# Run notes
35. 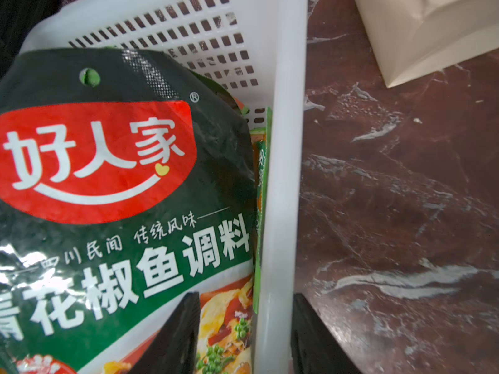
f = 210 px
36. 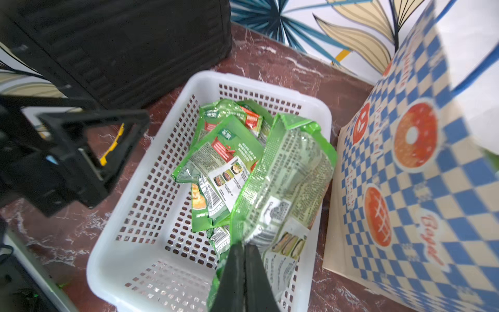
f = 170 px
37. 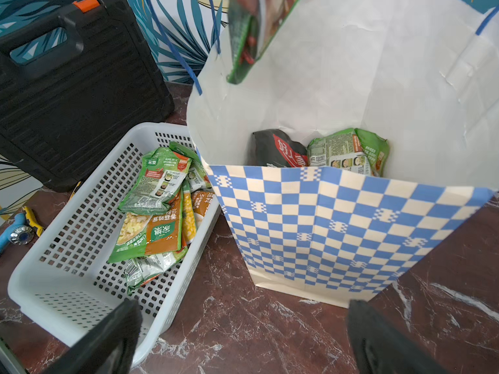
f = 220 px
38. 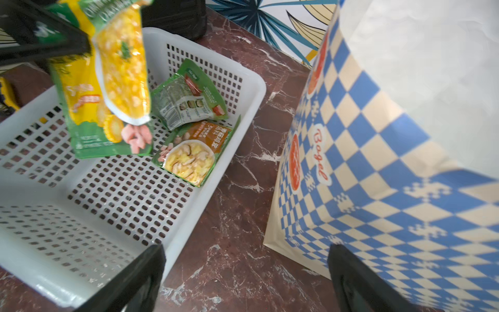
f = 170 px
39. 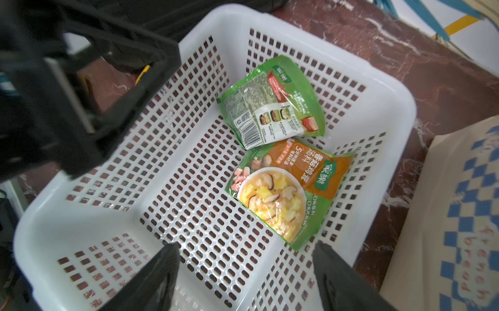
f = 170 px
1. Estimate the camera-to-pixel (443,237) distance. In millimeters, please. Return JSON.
{"estimate_mm": 153}
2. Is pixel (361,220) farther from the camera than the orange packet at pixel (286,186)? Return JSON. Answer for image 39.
{"estimate": false}
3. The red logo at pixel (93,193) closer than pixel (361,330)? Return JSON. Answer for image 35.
{"estimate": true}
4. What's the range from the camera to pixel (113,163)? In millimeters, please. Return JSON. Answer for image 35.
{"estimate_mm": 95}
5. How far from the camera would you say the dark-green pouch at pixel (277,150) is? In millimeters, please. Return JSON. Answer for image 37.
{"estimate_mm": 381}
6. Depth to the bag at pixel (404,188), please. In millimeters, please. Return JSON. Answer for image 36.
{"estimate_mm": 137}
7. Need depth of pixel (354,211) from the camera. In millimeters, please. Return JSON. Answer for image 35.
{"estimate_mm": 180}
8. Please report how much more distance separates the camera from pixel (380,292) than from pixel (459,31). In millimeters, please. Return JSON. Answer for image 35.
{"estimate_mm": 33}
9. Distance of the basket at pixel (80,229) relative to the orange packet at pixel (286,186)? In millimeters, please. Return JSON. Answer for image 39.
{"estimate_mm": 247}
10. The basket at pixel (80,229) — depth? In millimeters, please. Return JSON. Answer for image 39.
{"estimate_mm": 197}
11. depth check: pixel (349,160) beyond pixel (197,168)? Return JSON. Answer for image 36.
{"estimate": false}
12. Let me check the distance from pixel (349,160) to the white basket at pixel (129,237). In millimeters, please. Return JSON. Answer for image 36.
{"estimate_mm": 335}
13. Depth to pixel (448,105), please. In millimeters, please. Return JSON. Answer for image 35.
{"estimate_mm": 165}
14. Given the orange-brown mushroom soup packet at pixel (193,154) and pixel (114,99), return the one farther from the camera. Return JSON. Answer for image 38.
{"estimate": "orange-brown mushroom soup packet at pixel (193,154)"}
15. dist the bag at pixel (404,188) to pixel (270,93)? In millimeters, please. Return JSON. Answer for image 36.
{"estimate_mm": 237}
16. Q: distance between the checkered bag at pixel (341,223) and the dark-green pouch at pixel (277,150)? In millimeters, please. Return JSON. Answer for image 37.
{"estimate_mm": 234}
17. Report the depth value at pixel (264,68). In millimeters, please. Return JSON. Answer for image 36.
{"estimate_mm": 487}
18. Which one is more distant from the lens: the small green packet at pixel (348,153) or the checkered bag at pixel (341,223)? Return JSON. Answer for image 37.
{"estimate": "small green packet"}
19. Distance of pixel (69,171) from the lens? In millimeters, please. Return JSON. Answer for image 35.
{"estimate_mm": 89}
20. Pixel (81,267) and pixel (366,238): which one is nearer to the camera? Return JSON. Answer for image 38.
{"estimate": "pixel (366,238)"}
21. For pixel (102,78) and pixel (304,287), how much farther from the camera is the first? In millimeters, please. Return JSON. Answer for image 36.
{"estimate_mm": 114}
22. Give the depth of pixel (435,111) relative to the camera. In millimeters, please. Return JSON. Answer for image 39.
{"estimate_mm": 286}
